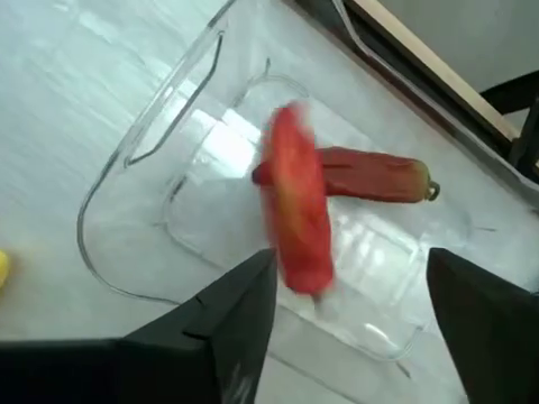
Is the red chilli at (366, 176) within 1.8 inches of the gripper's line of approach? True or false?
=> true
